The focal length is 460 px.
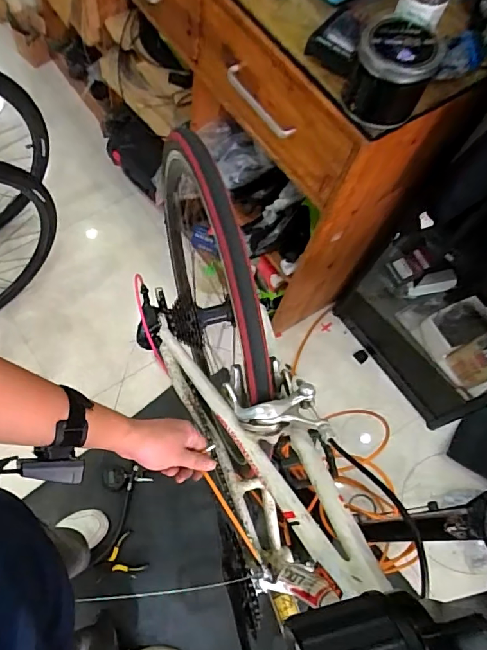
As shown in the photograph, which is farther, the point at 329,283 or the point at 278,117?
the point at 329,283

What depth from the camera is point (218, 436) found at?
680 millimetres

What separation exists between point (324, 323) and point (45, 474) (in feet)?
4.367

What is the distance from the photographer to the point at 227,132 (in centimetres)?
141.5

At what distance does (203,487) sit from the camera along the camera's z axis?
1312mm

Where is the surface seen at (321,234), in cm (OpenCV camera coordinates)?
(16.6, -19.1, 114.1)

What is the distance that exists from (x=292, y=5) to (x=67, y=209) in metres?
1.068

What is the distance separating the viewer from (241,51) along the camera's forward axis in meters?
1.062

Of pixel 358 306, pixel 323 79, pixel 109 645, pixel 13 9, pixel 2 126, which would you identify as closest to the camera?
pixel 109 645

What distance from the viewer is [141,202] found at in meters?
1.732

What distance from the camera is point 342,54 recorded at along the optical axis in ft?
3.124

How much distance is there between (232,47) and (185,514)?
1144mm

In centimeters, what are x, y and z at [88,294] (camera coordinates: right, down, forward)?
(-53.0, -9.5, 153.5)

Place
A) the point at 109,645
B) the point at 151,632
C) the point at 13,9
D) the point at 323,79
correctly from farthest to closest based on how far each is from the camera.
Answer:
the point at 13,9, the point at 151,632, the point at 323,79, the point at 109,645

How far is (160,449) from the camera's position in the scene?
0.530 metres

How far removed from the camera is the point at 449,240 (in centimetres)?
116.4

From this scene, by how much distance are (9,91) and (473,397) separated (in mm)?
1497

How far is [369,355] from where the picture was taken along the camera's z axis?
164.1cm

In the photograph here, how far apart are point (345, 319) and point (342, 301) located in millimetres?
70

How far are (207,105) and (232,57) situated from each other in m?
0.292

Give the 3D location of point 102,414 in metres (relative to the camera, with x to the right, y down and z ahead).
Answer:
(-0.158, 0.102, 0.486)

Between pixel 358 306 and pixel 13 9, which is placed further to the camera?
pixel 13 9

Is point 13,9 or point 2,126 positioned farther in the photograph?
point 13,9
